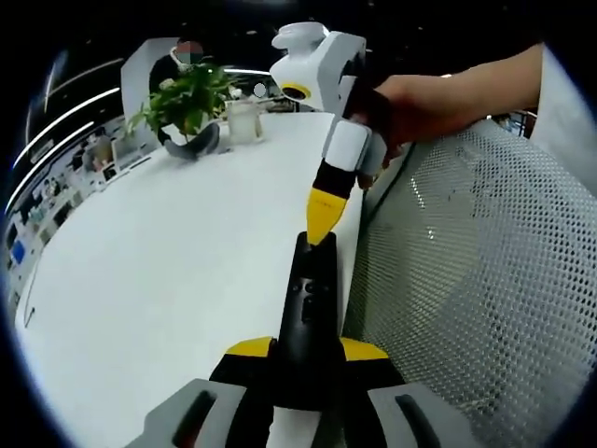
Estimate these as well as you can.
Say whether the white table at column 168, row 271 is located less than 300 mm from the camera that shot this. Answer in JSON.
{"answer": true}

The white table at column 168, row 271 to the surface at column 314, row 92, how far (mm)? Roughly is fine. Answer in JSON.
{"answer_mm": 226}

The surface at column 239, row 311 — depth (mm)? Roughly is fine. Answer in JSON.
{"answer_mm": 145}

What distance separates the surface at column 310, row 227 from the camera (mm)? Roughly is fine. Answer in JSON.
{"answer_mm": 149}

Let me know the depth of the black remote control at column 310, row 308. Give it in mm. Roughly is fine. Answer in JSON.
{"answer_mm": 116}

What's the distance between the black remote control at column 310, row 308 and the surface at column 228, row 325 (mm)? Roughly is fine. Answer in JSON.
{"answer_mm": 71}

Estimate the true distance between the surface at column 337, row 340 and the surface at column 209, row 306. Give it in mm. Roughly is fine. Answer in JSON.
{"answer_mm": 111}

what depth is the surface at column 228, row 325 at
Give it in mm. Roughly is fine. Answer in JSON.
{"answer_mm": 135}

